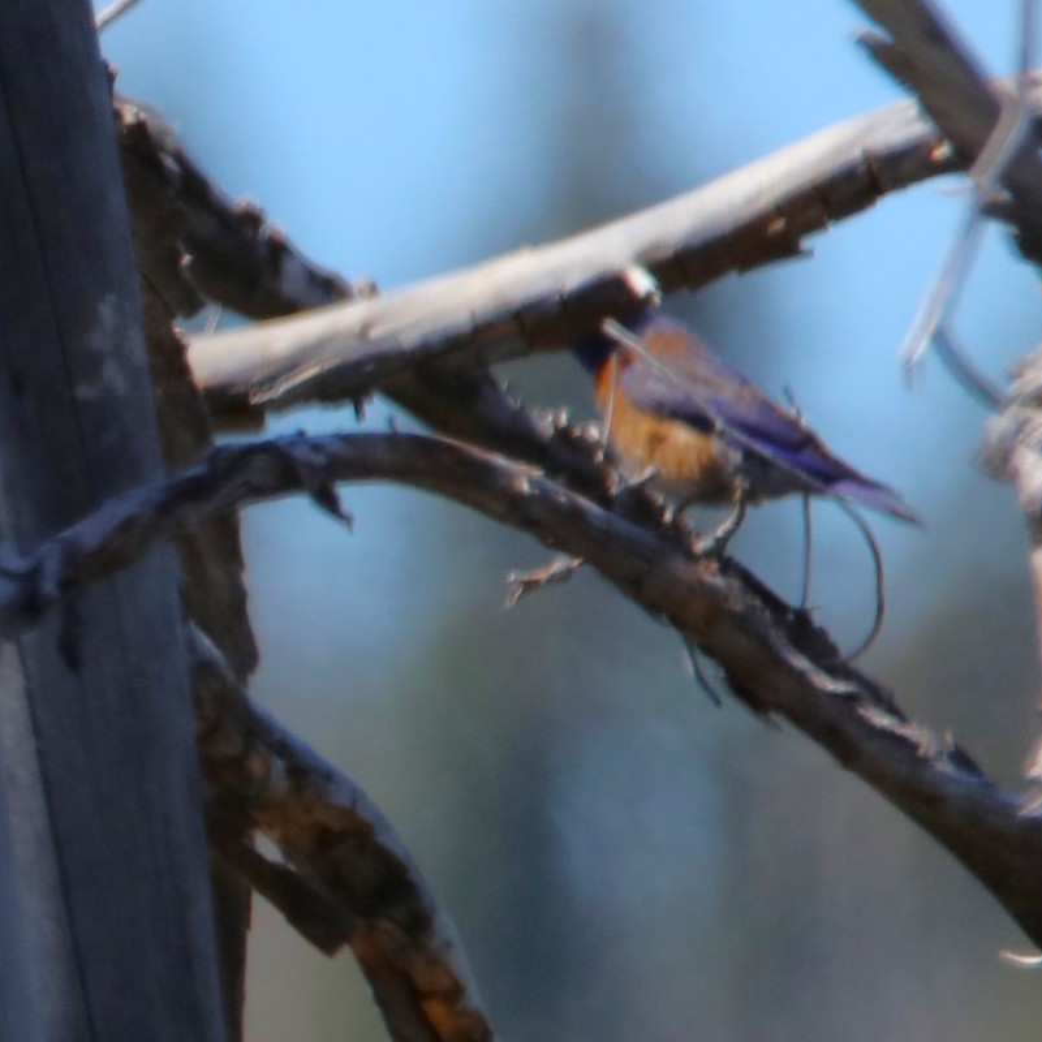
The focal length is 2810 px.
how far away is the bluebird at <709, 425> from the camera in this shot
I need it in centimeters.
101.1 centimeters.
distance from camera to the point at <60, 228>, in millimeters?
658 millimeters.
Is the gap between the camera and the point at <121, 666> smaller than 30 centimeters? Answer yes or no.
No.
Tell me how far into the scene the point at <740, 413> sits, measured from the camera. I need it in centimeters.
101.7 centimeters.
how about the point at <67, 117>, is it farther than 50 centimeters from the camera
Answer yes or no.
Yes.
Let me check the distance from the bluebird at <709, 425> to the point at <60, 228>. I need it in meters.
0.398 meters.
